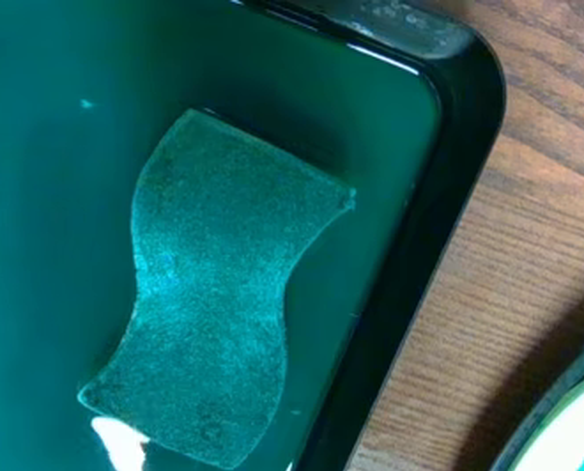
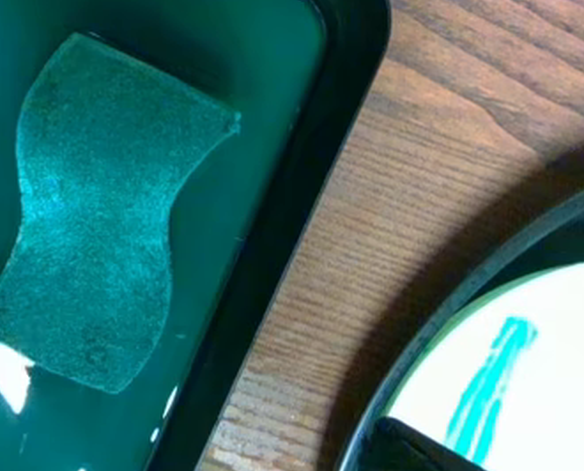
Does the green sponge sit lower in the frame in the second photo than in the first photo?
no
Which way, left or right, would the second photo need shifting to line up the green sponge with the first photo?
right
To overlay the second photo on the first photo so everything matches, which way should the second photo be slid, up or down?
down
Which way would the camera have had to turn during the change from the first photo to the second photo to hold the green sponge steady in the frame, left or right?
left
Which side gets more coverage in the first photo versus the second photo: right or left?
left
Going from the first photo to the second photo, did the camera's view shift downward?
yes
